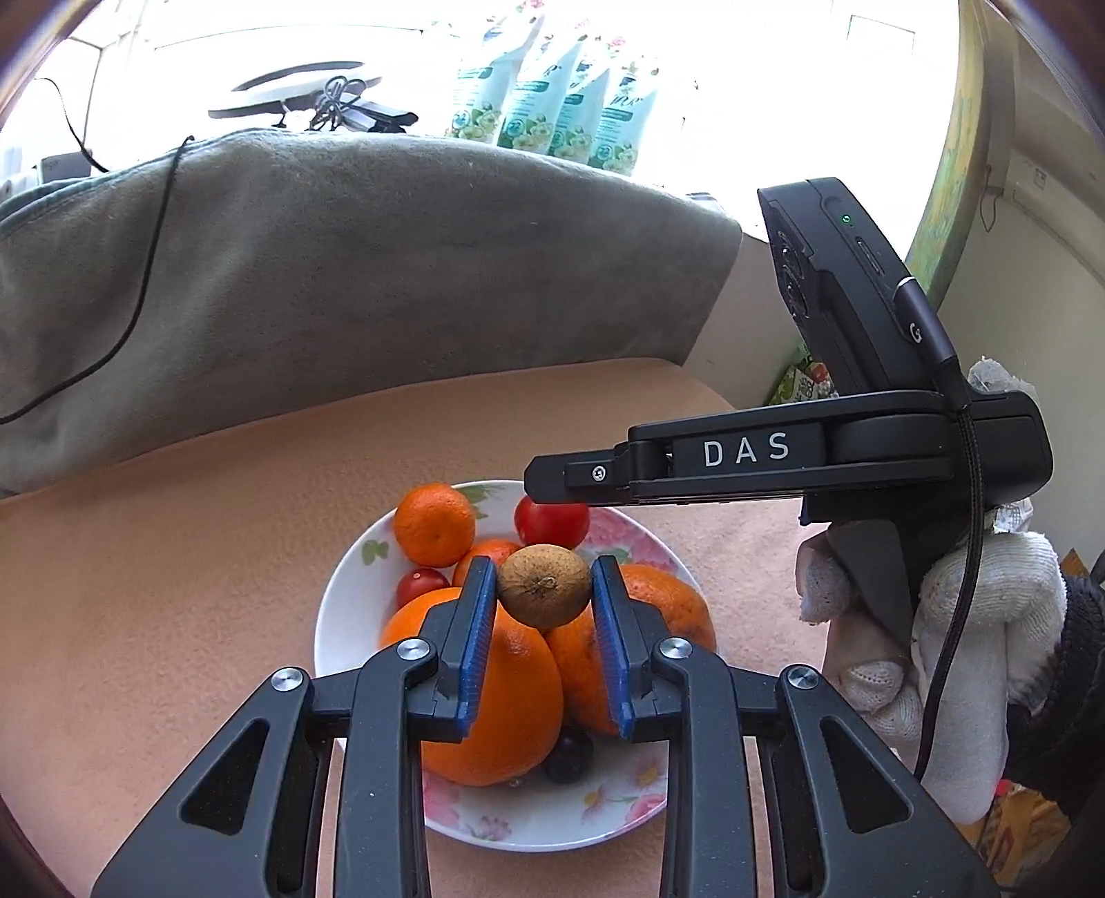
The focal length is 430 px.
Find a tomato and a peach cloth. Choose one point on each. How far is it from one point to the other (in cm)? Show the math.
Tomato: pixel (554, 525), depth ≈ 19.2 cm
Peach cloth: pixel (220, 597), depth ≈ 16.0 cm
Difference across the image ≈ 17.3 cm
Depth difference = 19.2 - 16.0 = 3.2 cm
Straight-line distance = sqrt(difference across the image^2 + depth difference^2) = sqrt(17.3^2 + 3.2^2) = 17.6 cm
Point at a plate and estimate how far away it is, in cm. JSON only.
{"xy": [523, 815], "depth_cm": 11.4}
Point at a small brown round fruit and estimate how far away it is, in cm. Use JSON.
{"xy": [543, 581], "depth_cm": 10.9}
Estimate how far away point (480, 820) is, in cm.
10.7
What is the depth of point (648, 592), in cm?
15.4
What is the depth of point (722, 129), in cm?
110.0
